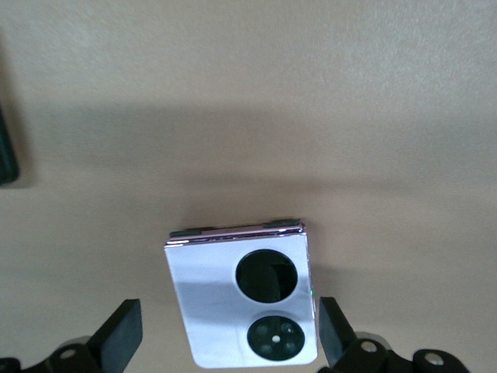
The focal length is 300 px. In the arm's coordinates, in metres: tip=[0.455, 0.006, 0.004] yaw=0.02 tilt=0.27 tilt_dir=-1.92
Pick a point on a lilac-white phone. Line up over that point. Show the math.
Lilac-white phone: pixel (224, 295)
Going straight down, the gripper lands at: (232, 303)
Gap right in the image: about -0.004 m
Gap up in the image: about 0.005 m
Image right, in the arm's axes = (cos(yaw), sin(yaw)) = (cos(0.02), sin(0.02)) = (1.000, 0.020)
Image up, in the arm's axes = (-sin(yaw), cos(yaw)) = (-0.020, 1.000)
Move = gap right * image right + gap up * image up = -0.004 * (1.000, 0.020) + 0.005 * (-0.020, 1.000) = (-0.004, 0.005) m
Target = tip + move = (0.455, 0.006) + (-0.004, 0.005) = (0.451, 0.011) m
Length of the move = sqrt((-0.004)^2 + 0.005^2) = 0.006 m
Lined up to begin with (within 0.02 m)? 0.006 < 0.02, so yes
